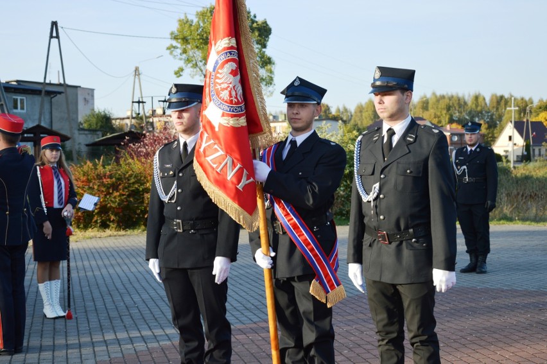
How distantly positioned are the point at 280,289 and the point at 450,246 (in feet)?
3.99

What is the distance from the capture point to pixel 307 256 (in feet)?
14.0

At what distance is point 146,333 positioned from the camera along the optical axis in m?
6.67

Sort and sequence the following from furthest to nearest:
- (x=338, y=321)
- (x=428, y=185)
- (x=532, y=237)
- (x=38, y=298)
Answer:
(x=532, y=237) > (x=38, y=298) > (x=338, y=321) > (x=428, y=185)

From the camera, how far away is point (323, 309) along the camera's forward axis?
14.2 ft

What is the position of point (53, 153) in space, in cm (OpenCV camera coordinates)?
(-271, -35, 776)

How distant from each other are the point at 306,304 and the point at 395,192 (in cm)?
98

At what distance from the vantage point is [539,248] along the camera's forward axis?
44.4ft

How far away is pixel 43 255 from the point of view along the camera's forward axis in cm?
752

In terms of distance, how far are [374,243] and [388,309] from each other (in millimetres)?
436

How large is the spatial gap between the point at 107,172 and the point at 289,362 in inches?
558

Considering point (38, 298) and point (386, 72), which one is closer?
point (386, 72)

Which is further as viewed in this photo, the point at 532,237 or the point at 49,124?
the point at 49,124

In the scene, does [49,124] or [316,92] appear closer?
[316,92]

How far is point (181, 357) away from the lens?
4559 mm

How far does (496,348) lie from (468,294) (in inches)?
106

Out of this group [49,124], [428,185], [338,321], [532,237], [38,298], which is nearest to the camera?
[428,185]

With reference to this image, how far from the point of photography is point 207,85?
175 inches

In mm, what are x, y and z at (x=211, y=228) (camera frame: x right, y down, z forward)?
(-450, 340, 4578)

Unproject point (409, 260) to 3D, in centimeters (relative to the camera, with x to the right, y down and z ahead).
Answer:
(86, 49, 398)

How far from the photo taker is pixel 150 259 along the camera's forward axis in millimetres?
4719

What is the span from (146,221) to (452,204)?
15368 millimetres

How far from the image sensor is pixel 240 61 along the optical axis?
446cm
